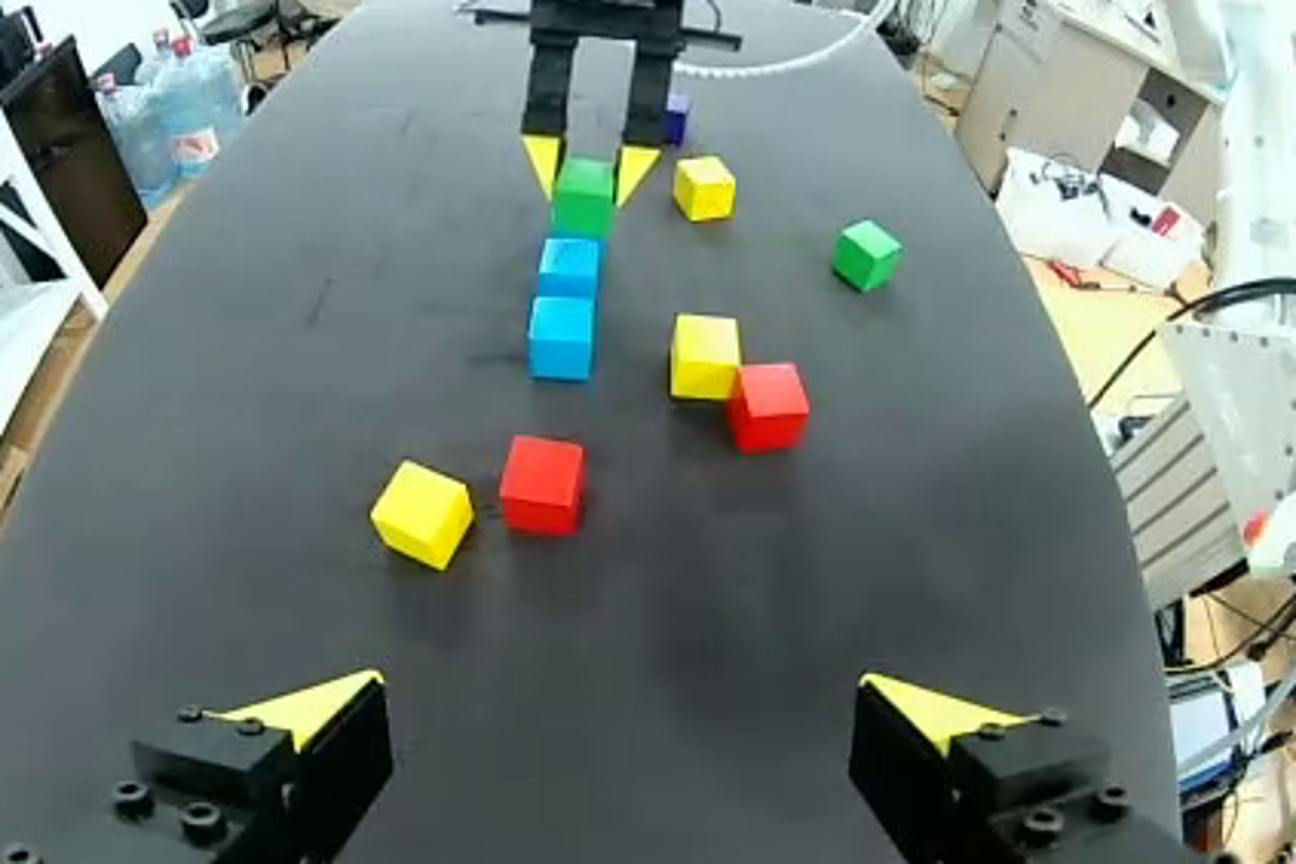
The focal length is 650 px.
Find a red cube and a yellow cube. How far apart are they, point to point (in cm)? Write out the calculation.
Red cube: pixel (543, 467), depth ≈ 27.0 cm
Yellow cube: pixel (421, 513), depth ≈ 25.5 cm
Gap across the image ≈ 5.3 cm
Depth gap = 27.0 − 25.5 = 1.5 cm
Straight-line distance = √(gap across the image² + depth gap²) = √(5.3² + 1.5²) = 5.5 cm
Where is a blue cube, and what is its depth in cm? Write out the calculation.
Pixel: (565, 320)
Edges: (560, 298), (560, 378)
Apparent size = 378 − 298 = 80 px
True size ≈ 4.0 cm
Distance = focal length × true size / apparent size = 650 × 4.0 / 80 = 32.5 cm
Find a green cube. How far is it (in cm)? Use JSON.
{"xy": [865, 258], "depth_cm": 36.6}
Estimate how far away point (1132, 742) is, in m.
0.231
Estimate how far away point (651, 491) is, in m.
0.300
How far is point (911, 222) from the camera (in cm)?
43.5
